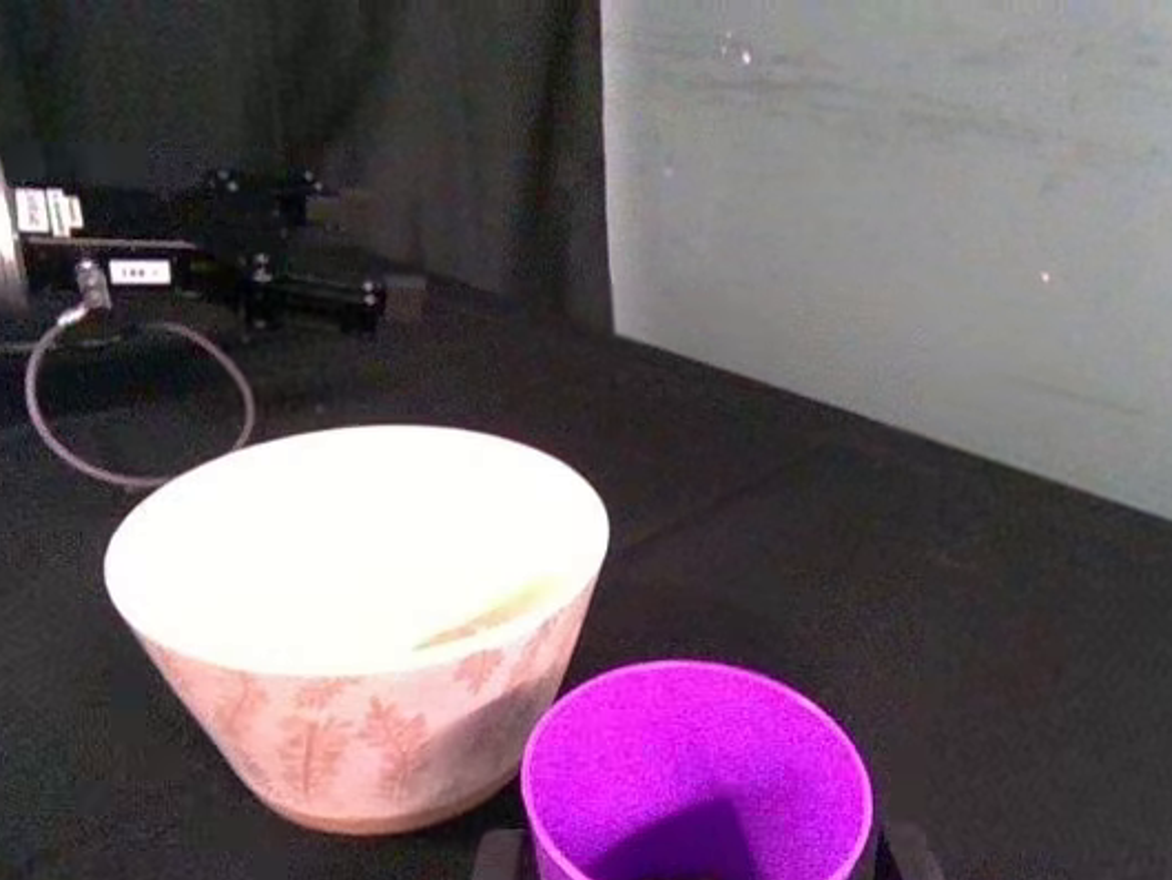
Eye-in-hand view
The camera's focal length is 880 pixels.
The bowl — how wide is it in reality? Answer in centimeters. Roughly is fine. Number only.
13
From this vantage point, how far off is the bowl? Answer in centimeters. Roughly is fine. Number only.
20
